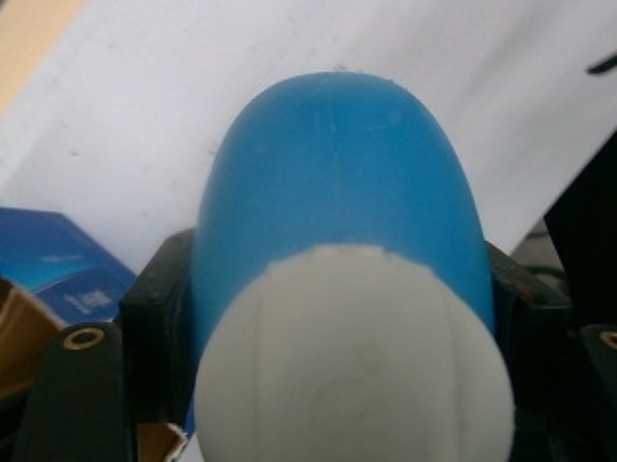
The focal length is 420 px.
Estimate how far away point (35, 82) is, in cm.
44.7
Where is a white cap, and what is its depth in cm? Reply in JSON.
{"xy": [352, 367], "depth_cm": 5.2}
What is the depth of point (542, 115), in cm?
40.3
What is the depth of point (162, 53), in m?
0.434
